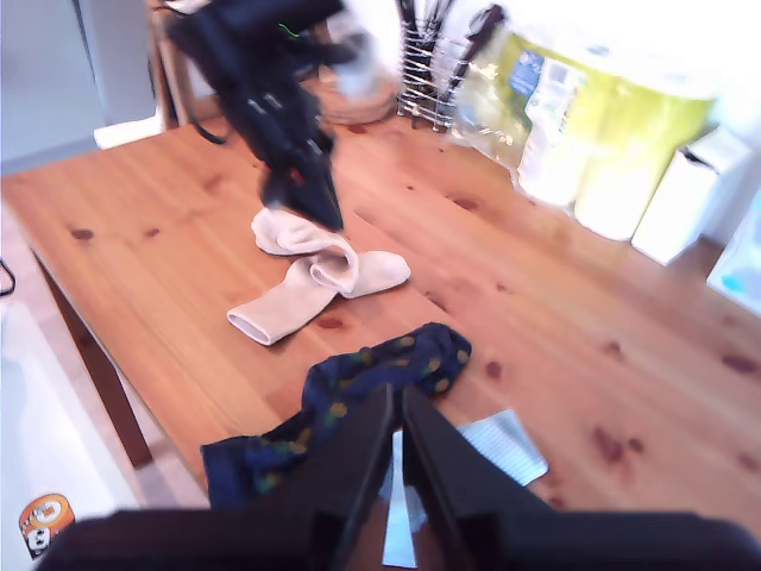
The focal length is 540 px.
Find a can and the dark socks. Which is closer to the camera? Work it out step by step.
Can: at (42, 524), depth ≈ 40.7 cm
Dark socks: at (358, 386), depth ≈ 49.8 cm
Depths: 40.7 < 49.8
Answer: can
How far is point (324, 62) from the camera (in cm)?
37.5
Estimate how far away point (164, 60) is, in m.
0.914
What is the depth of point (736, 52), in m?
0.655
